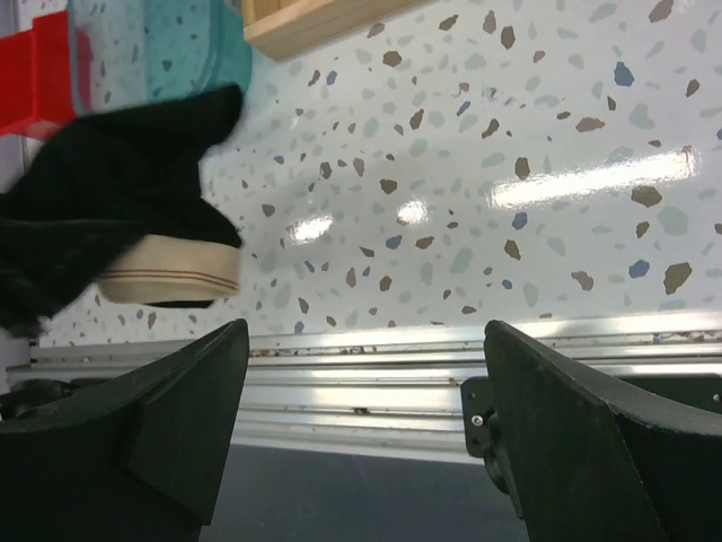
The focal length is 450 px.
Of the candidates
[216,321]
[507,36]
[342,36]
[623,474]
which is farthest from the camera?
[216,321]

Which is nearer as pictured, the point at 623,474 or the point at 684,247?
the point at 623,474

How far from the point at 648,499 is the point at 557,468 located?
0.099 ft

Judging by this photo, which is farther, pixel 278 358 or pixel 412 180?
pixel 278 358

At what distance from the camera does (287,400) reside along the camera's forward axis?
49.9cm

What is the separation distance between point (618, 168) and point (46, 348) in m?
0.844

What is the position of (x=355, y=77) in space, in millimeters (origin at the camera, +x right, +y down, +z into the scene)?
(-15, -209, 462)

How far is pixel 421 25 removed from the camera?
0.430 metres

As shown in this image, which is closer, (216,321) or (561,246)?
(561,246)

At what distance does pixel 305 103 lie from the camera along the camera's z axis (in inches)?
19.32

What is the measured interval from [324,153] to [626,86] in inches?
11.27

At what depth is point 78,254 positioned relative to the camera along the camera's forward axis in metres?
0.288

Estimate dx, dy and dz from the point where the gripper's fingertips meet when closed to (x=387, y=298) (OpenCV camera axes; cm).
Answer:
(1.9, 0.3, 29.7)

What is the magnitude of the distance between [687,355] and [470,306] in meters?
0.170

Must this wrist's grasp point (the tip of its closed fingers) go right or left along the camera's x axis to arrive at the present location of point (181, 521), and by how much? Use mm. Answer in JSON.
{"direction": "left", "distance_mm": 41}

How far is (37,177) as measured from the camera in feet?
0.885

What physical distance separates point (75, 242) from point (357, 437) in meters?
0.312

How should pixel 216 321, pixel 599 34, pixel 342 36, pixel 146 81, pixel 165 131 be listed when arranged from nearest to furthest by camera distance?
pixel 165 131 < pixel 599 34 < pixel 342 36 < pixel 216 321 < pixel 146 81

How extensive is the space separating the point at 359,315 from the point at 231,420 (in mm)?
329

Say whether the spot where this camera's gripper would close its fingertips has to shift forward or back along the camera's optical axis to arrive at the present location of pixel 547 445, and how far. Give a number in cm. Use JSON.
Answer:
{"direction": "back", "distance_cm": 5.1}

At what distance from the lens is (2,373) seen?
0.754m

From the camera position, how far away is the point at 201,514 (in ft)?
0.358

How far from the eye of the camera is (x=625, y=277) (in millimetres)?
354

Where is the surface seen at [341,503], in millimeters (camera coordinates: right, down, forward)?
(-30, 237, 465)

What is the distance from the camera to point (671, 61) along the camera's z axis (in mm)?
339

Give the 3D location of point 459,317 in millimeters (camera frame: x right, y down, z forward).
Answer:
(84, 37, 414)

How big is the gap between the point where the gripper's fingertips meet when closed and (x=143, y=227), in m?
0.227
